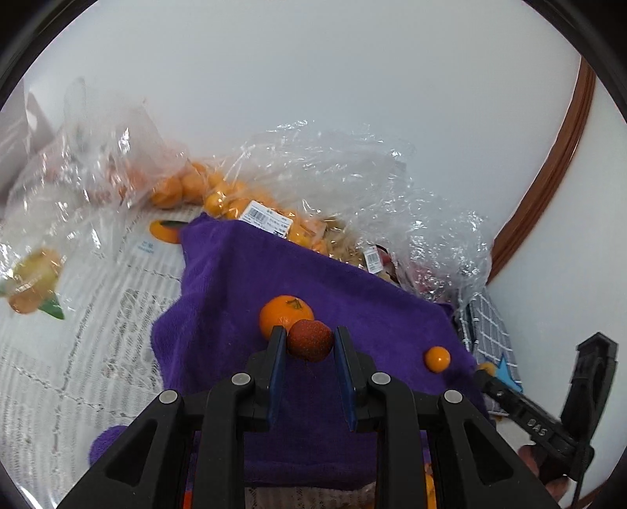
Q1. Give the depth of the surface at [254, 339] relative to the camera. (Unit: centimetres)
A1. about 17.9 cm

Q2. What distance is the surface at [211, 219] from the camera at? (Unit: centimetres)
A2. about 24.1 cm

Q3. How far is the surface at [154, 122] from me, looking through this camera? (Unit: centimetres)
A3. about 25.0 cm

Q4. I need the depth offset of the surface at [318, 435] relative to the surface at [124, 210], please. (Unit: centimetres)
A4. about -2.9 cm

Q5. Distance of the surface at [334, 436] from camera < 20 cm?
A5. yes

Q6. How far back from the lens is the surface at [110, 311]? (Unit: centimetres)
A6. about 12.8 cm

